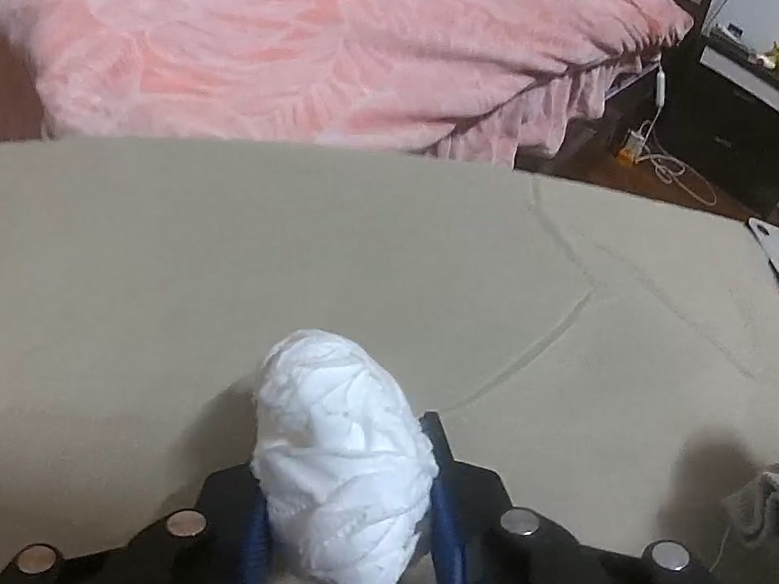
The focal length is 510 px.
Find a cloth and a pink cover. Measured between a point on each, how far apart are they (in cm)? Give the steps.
Cloth: at (343, 465), depth ~ 8.6 cm
Pink cover: at (289, 17), depth ~ 40.6 cm
Offset in the image plane ~ 28.6 cm
Depth offset = 40.6 - 8.6 = 32.0 cm
Straight-line distance = sqrt(offset in the image plane**2 + depth offset**2) = sqrt(28.6**2 + 32.0**2) = 42.9 cm
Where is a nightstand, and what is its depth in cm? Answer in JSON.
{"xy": [730, 118], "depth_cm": 127.4}
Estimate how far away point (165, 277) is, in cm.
17.8
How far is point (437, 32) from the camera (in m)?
0.489
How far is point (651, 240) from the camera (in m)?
0.237
